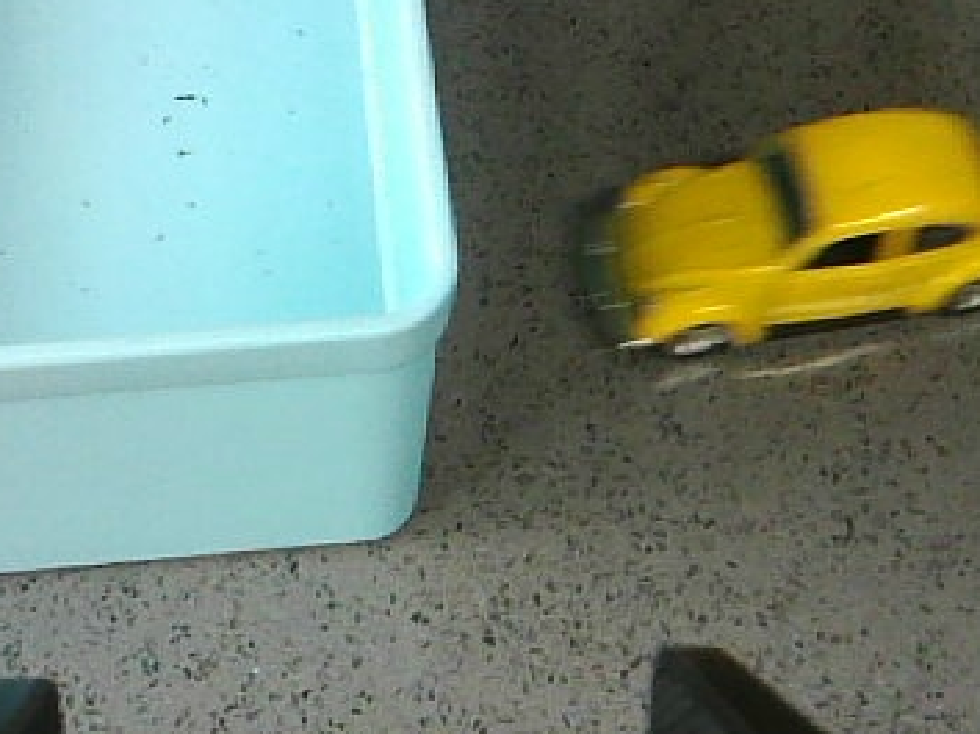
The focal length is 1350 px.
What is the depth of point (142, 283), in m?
0.35
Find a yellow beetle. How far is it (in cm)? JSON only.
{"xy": [884, 209], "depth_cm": 30.1}
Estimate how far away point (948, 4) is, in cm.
39.5
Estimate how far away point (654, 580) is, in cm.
30.9
